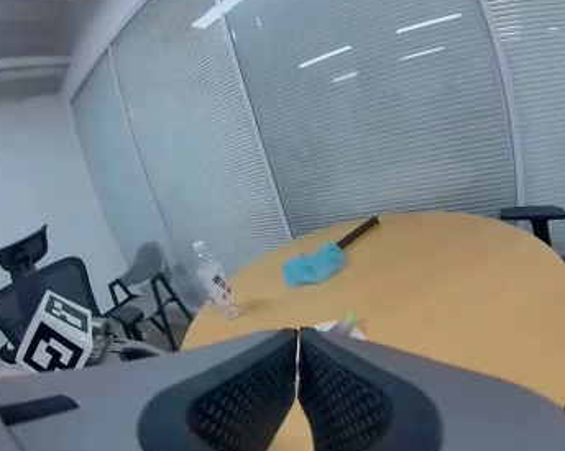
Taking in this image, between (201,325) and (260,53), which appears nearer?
(201,325)

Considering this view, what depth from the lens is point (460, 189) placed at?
83.4 centimetres

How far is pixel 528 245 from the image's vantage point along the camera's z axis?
463 millimetres

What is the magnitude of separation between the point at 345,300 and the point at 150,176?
1.702 m

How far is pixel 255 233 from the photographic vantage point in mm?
1433

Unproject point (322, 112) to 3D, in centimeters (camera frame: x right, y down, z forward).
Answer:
(16.8, -48.5, 99.1)

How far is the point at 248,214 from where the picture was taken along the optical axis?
1398 mm

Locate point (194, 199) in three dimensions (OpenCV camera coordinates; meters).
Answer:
(-0.569, -0.166, 1.572)

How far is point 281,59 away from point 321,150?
450 millimetres

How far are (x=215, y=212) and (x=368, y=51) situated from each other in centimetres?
119.0

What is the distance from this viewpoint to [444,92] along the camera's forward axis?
73.2 centimetres

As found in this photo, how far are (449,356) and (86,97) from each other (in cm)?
296.1

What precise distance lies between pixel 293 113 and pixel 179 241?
4.235ft

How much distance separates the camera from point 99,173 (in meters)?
2.140

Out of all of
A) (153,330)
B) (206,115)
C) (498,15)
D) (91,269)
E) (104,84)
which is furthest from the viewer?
(91,269)

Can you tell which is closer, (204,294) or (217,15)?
(217,15)

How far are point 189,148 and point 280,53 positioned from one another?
2.553ft

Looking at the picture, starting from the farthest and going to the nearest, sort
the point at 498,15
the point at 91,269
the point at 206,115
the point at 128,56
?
the point at 91,269 > the point at 128,56 > the point at 206,115 > the point at 498,15

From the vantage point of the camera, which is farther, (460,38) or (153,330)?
(153,330)

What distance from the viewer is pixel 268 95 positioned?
3.533 feet

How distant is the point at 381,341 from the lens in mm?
419

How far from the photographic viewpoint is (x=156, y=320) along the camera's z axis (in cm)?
202.7

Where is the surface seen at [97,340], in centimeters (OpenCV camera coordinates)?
(-21.3, 13.3, 24.2)
